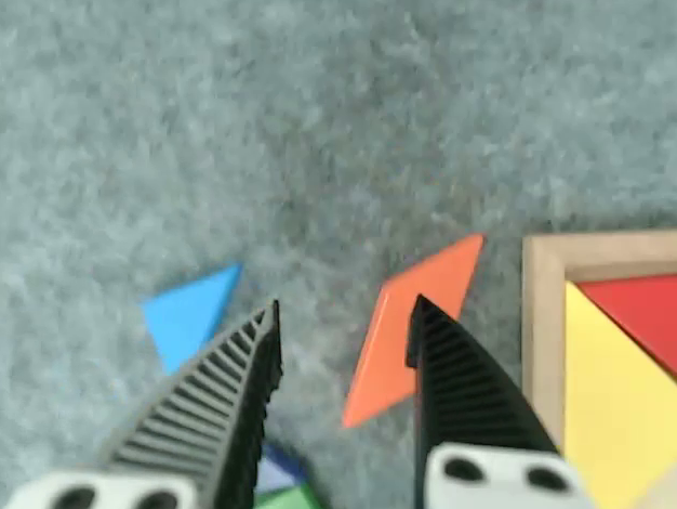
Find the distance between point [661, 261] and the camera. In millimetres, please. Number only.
151

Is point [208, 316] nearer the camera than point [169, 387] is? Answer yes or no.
No

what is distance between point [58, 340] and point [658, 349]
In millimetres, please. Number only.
186

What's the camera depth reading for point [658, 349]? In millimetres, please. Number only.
148

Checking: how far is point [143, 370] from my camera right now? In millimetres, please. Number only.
161

